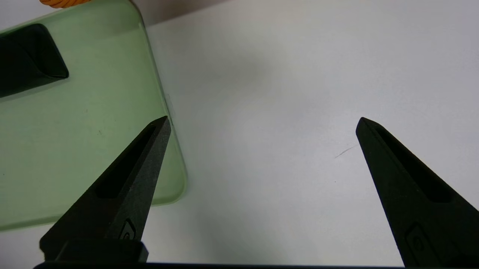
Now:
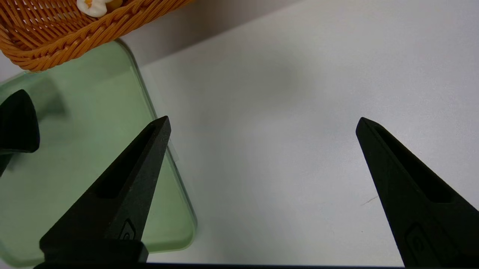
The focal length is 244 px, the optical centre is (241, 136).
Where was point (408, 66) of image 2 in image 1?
[375, 38]
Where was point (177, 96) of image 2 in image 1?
[180, 55]
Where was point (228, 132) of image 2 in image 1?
[225, 89]
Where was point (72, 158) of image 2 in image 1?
[67, 113]
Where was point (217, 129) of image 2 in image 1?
[214, 86]
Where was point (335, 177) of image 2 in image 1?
[315, 132]
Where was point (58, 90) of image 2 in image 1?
[60, 43]
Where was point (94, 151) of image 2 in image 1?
[91, 106]
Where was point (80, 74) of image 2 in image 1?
[86, 29]
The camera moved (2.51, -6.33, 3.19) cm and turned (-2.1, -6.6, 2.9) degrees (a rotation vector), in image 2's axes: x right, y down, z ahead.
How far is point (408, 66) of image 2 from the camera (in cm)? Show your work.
Same point in image 1: (375, 38)
Lens distortion: small
With the camera's turn undone = (375, 38) rotated by (2.1, 6.6, -2.9) degrees = (411, 12)
Disparity in y = 12 - 66 = -54 px
Pixels from centre = 12 - 136 = -124 px
Depth = (focal length * move down - pixels from centre * move ahead) / disparity = (244 * (-6.33) - (-124) * 3.19) / (-54) = (-1544.52 - (-395.56)) / (-54) = -1148.96 / (-54) = 21.3 cm
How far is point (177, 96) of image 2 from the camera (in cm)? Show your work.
Same point in image 1: (180, 55)
Lens distortion: small
With the camera's turn undone = (180, 55) rotated by (2.1, 6.6, -2.9) degrees = (204, 49)
Disparity in y = 49 - 96 = -47 px
Pixels from centre = 49 - 136 = -87 px
Depth = (focal length * move down - pixels from centre * move ahead) / disparity = (244 * (-6.33) - (-87) * 3.19) / (-47) = (-1544.52 - (-277.53)) / (-47) = -1266.99 / (-47) = 27.0 cm
